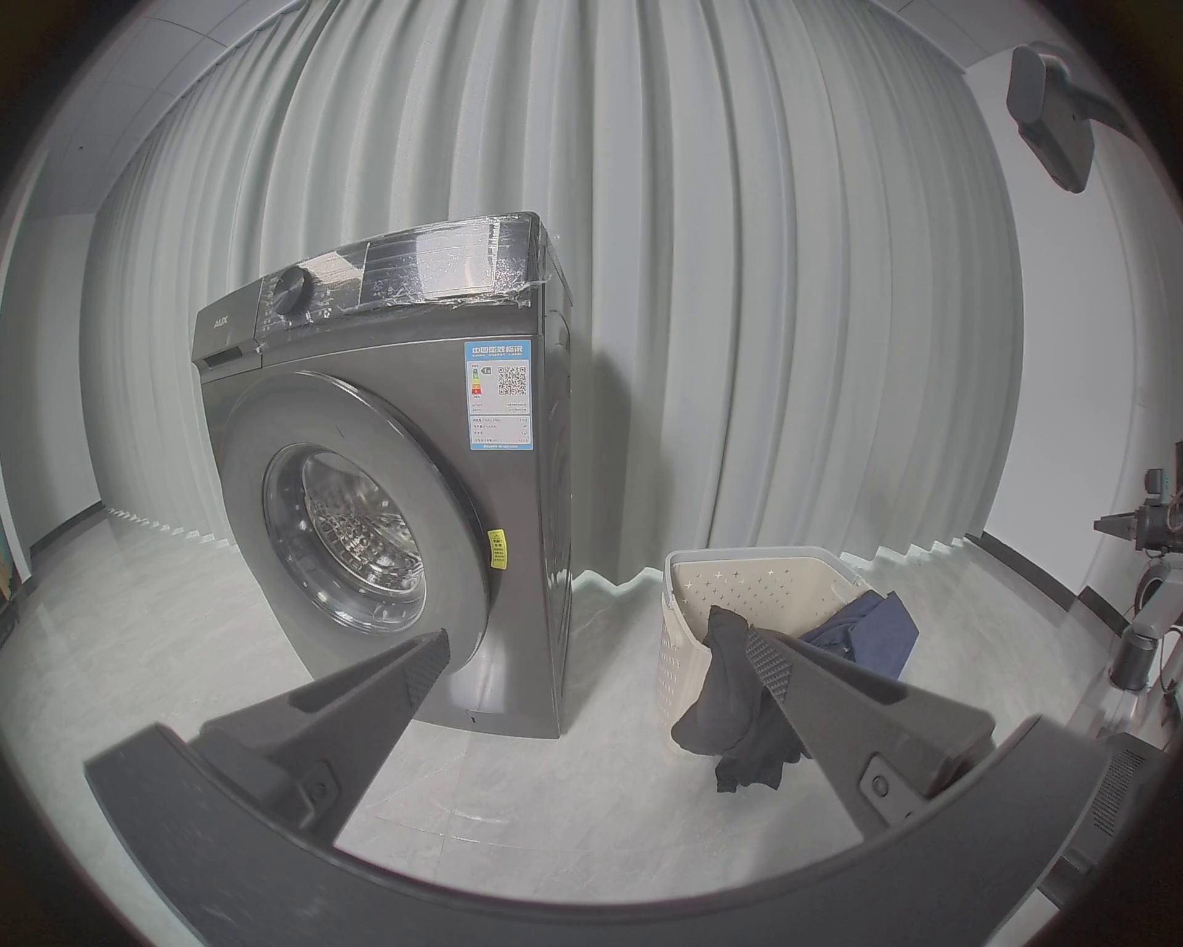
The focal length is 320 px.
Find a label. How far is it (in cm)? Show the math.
Location: (498, 396)
Opposite edges: (497, 340), (500, 450)
Span in the image = sqrt((500 - 497)^2 + (450 - 340)^2) = 110 px
Real span: about 10.9 cm
Distance = focal length * real span / span in the image = 320 * 10.9 / 110 = 31.7 cm
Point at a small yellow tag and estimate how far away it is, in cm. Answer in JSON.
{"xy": [498, 549], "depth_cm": 36.3}
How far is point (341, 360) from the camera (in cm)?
28.8
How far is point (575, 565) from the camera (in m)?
1.001
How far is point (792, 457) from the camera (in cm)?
92.1
